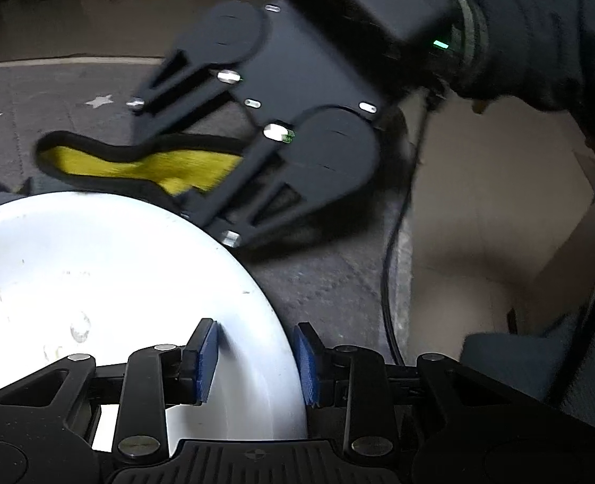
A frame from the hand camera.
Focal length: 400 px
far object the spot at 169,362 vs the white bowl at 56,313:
the white bowl at 56,313
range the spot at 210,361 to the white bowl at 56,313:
100 mm
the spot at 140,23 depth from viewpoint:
2080 mm
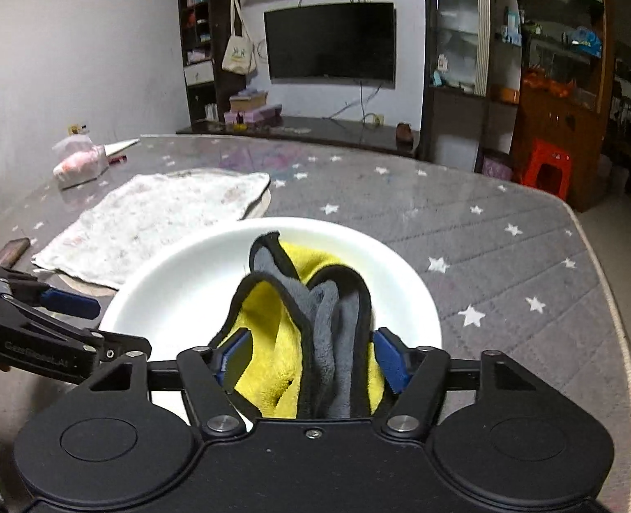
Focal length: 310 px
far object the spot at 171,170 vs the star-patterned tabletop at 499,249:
the spot at 171,170
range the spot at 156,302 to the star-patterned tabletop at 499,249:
346 mm
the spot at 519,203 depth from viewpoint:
391 mm
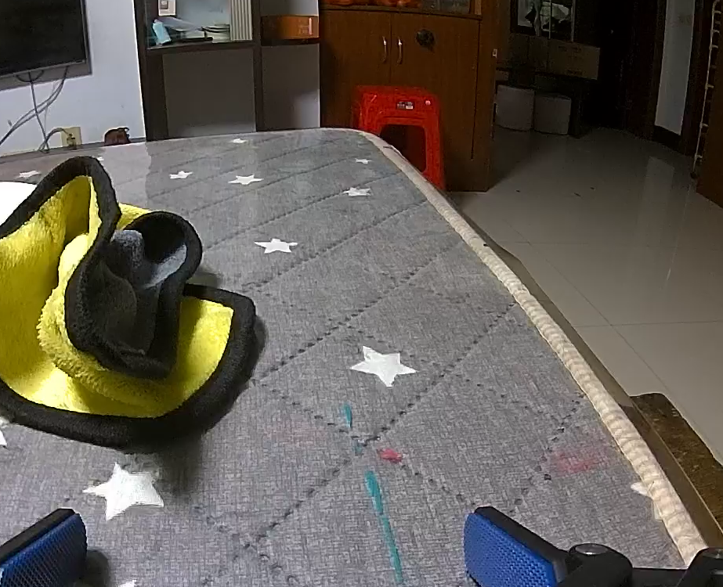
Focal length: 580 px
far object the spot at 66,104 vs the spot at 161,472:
the spot at 66,104
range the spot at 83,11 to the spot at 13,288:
2255 mm
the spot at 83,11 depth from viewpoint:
1918 mm
